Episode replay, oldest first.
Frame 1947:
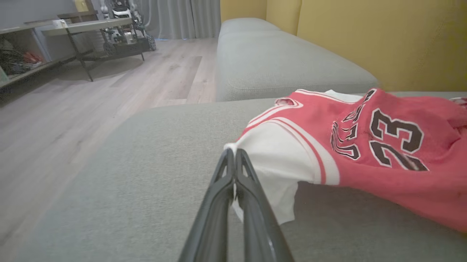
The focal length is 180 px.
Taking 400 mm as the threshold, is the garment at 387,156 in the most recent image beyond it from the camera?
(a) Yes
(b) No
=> (b) No
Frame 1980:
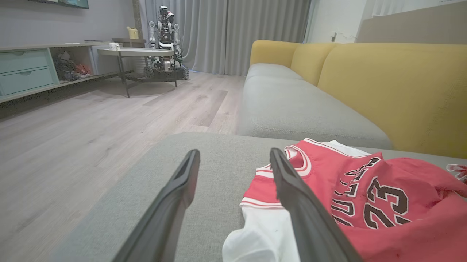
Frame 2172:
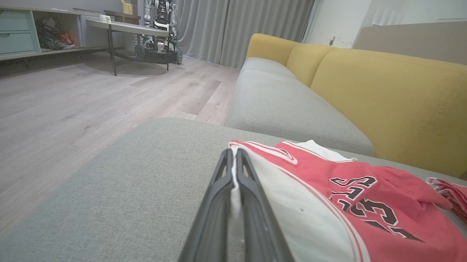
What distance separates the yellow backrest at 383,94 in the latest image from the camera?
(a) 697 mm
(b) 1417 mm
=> (a) 697 mm
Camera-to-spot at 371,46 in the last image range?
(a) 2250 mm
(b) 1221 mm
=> (b) 1221 mm
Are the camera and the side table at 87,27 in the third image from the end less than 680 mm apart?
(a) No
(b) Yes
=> (a) No
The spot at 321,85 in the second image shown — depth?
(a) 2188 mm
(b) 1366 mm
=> (b) 1366 mm
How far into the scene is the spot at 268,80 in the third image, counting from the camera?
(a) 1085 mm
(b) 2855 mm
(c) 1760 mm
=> (a) 1085 mm
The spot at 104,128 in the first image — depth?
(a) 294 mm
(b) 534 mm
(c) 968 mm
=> (c) 968 mm
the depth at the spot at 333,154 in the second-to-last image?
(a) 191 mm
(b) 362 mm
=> (b) 362 mm
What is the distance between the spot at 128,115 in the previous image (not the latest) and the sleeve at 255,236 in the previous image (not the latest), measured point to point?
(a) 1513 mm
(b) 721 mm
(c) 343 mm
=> (a) 1513 mm
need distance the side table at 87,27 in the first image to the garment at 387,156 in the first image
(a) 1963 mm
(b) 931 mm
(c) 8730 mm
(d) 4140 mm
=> (a) 1963 mm
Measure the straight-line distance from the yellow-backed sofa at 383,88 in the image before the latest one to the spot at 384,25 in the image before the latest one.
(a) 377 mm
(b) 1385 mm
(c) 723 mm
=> (c) 723 mm
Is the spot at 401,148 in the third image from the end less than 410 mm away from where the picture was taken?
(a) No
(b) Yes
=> (b) Yes
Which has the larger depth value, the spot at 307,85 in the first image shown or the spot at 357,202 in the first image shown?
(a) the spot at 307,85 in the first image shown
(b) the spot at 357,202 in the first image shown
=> (a) the spot at 307,85 in the first image shown
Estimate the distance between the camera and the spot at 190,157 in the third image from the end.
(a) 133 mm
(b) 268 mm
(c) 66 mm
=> (b) 268 mm
